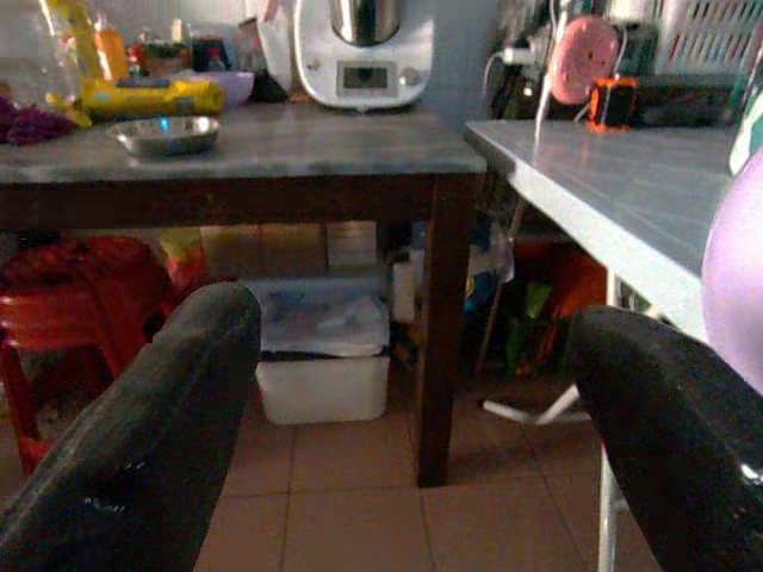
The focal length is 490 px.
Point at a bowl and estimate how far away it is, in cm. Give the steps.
Position in the image: (181, 137)
Edge pixels: (113, 136), (217, 136)
Size in pixels = 217 - 113 = 104 px
Real size ≈ 13.8 cm
Depth = focal length × real size / size in pixels = 490 × 13.8 / 104 = 65.0 cm
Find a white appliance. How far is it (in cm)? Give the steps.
Position in the image: (364, 50)
Edge pixels: (297, 55), (433, 55)
Size in pixels = 433 - 297 = 136 px
Real size ≈ 27.5 cm
Depth = focal length × real size / size in pixels = 490 × 27.5 / 136 = 99.1 cm
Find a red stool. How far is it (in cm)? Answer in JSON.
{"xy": [73, 294], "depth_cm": 85.6}
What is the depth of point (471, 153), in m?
0.698
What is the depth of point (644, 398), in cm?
7.7
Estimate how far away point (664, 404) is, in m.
0.071
